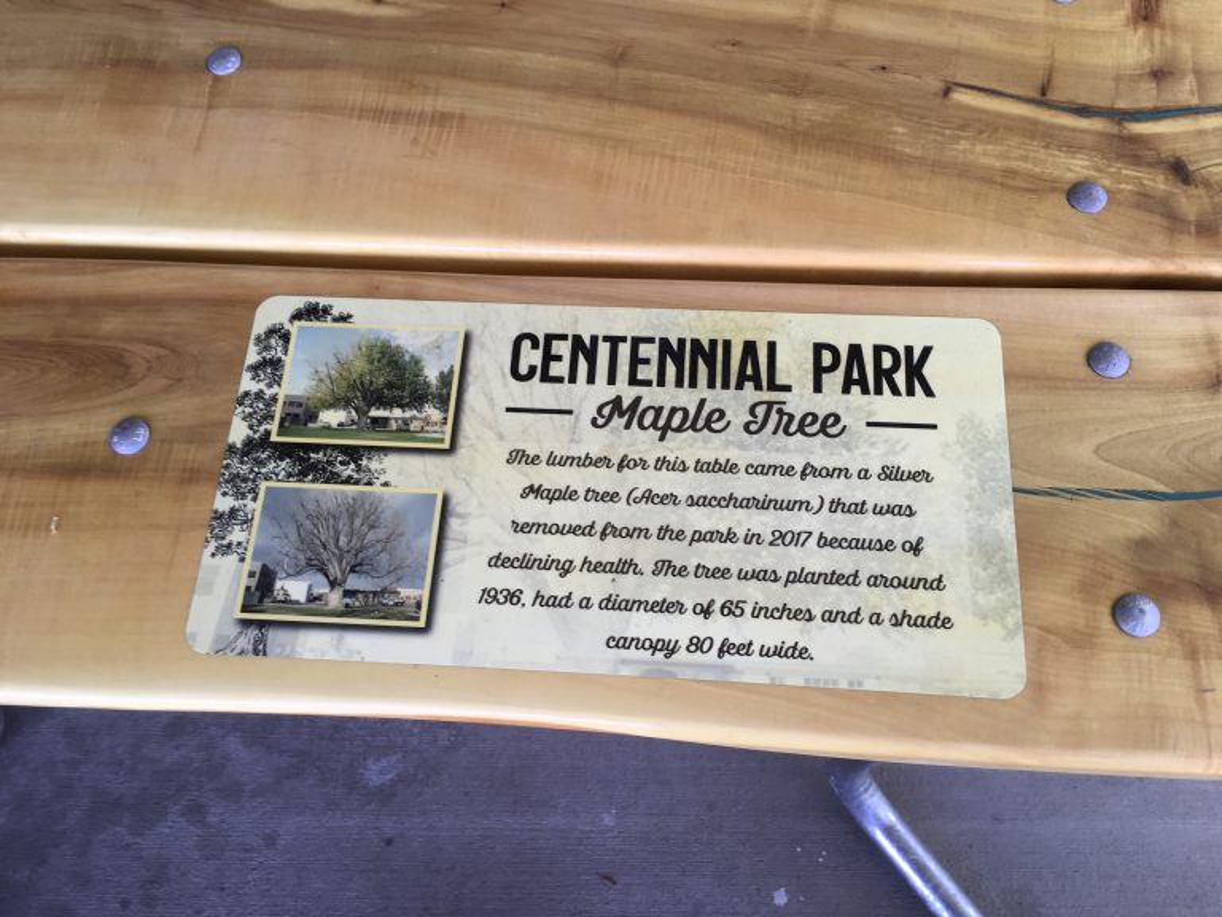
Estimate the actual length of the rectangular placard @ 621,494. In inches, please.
11.8
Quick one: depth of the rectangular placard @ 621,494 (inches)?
15.6
